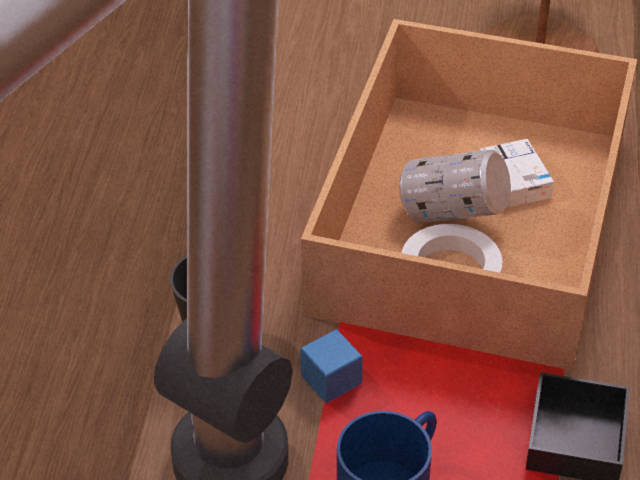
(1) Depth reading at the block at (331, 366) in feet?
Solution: 4.8 ft
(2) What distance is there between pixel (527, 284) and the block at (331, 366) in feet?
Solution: 0.7 ft
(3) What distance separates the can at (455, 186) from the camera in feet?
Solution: 5.2 ft
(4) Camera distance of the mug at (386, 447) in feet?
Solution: 4.6 ft
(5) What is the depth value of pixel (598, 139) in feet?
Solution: 5.8 ft
